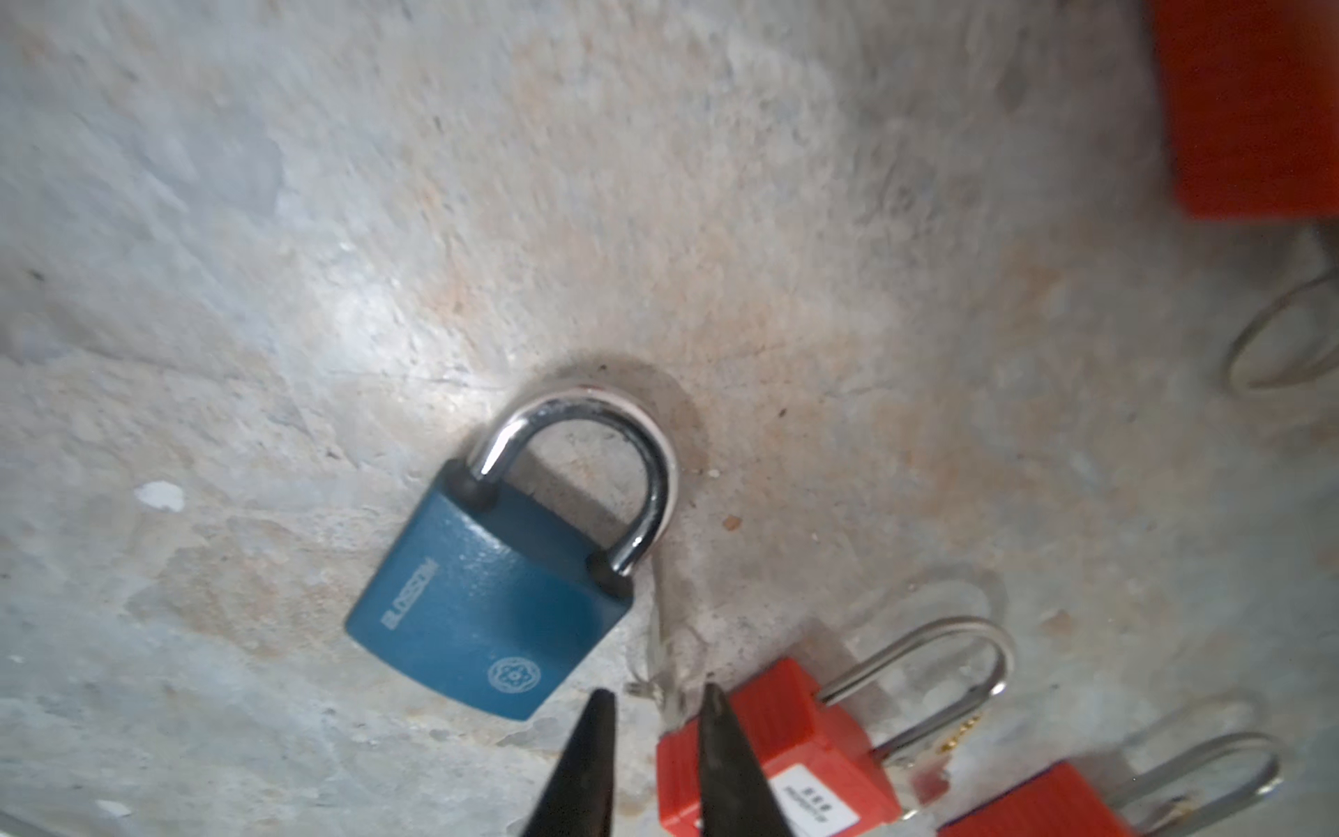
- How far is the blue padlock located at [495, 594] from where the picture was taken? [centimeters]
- Roughly 8.7 centimeters.
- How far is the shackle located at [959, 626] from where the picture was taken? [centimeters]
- Roughly 10.8 centimeters.
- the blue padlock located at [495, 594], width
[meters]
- Roughly 0.043 meters.
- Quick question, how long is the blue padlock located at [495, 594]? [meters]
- Roughly 0.068 meters.
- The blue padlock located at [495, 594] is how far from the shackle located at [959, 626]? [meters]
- Roughly 0.103 meters.
